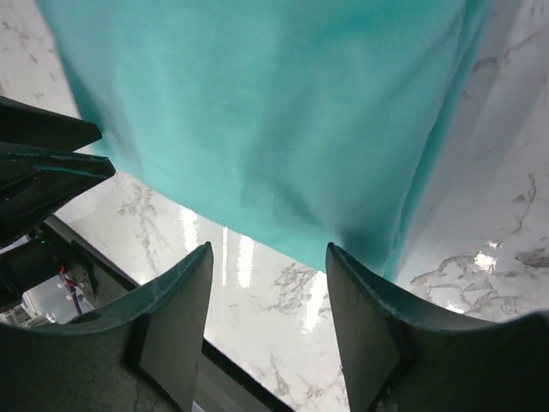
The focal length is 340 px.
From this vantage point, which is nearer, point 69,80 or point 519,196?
point 519,196

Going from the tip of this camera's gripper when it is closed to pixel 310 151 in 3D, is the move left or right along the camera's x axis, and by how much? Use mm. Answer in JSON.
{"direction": "right", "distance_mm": 19}

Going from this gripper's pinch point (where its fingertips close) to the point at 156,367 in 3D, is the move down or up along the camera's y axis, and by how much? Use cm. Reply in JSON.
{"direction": "down", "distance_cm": 1.7}

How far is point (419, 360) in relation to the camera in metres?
0.056

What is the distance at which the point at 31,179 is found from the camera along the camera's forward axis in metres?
0.184

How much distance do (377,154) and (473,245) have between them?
2.19 inches

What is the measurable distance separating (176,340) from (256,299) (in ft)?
0.527

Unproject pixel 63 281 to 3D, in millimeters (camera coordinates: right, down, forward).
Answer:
(-334, 118, 529)

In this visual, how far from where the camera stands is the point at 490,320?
0.481 feet

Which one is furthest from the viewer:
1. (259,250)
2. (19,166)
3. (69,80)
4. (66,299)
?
(66,299)

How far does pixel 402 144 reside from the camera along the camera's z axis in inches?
5.14

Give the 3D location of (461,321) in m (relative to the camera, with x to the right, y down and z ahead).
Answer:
(0.039, 0.023, 0.068)

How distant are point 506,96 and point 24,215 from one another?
24.1cm

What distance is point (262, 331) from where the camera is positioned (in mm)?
264

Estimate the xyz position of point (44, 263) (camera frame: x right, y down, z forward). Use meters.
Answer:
(-0.322, 0.080, 0.467)

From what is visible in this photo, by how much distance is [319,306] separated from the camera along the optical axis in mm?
211

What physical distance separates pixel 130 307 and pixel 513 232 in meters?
0.136

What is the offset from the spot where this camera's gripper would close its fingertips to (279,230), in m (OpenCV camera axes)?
(0.006, -0.007, 0.044)

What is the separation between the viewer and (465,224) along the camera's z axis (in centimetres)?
13.7

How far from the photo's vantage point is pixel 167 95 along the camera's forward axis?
0.629 ft

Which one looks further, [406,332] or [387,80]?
[387,80]

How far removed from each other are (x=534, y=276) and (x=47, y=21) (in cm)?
35.3

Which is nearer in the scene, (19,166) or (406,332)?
(406,332)

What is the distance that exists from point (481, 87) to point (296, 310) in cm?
16.8

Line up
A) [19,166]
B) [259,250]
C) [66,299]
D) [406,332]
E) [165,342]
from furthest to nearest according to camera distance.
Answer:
[66,299]
[259,250]
[19,166]
[165,342]
[406,332]

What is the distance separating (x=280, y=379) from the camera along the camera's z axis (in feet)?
0.912

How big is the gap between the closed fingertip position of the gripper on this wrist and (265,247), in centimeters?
7.0
